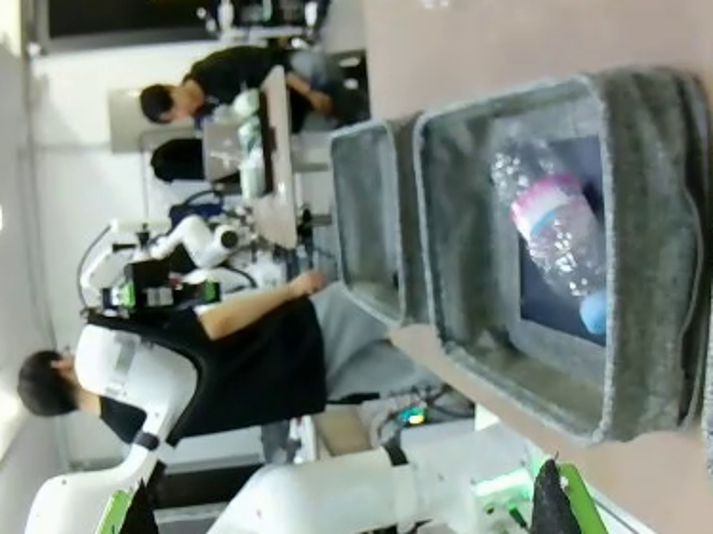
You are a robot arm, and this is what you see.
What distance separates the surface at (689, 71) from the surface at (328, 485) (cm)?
approximately 66.1 centimeters
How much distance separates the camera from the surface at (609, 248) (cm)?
approximately 36.4 centimeters
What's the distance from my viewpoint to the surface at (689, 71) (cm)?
approximately 38.1 centimeters
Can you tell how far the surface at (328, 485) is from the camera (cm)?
approximately 85.5 centimeters
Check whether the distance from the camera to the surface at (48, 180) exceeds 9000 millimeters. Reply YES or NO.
NO
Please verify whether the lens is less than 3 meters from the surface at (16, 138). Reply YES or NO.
NO
